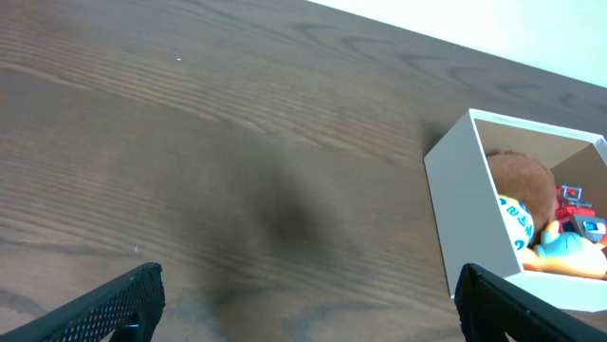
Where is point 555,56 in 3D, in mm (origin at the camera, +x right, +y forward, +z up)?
(495, 607, 229)

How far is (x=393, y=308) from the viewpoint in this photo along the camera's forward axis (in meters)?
0.311

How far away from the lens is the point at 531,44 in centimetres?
59.4

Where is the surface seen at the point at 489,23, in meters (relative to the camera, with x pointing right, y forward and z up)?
(0.343, 0.572, 0.277)

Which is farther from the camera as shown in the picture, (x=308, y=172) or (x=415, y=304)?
(x=308, y=172)

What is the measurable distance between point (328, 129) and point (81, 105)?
11.90 inches

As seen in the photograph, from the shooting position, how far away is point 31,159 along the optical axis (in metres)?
0.312

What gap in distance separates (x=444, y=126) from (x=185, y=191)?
384 mm

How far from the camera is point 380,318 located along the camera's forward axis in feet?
0.993

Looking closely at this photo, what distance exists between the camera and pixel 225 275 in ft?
0.963

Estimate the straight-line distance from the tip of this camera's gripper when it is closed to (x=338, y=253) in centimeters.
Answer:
24.3

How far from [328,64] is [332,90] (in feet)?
0.196

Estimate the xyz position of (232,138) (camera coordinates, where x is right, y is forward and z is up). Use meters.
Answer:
(-0.091, 0.380, 0.041)

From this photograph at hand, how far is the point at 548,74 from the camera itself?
63.1 cm

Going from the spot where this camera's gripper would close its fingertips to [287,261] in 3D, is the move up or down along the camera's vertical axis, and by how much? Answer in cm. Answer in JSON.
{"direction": "down", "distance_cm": 5.8}

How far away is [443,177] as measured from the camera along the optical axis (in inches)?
14.61

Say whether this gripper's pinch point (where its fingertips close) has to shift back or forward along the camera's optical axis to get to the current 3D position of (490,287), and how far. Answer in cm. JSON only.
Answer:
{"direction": "back", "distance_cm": 1.7}

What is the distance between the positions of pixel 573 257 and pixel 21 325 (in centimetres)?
48.6

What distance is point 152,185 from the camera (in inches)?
12.77

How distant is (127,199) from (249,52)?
281 millimetres

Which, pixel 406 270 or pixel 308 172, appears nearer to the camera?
pixel 406 270

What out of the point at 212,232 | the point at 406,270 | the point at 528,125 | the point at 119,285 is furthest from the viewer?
the point at 528,125

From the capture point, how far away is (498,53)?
0.620m

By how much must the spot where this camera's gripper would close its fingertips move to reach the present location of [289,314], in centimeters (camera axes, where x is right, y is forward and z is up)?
(-1.5, 19.2, -10.0)

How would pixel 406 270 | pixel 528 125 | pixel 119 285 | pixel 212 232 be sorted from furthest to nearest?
pixel 528 125 → pixel 406 270 → pixel 212 232 → pixel 119 285

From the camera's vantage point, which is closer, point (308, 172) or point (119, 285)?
point (119, 285)

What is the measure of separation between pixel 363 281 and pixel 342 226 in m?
0.062
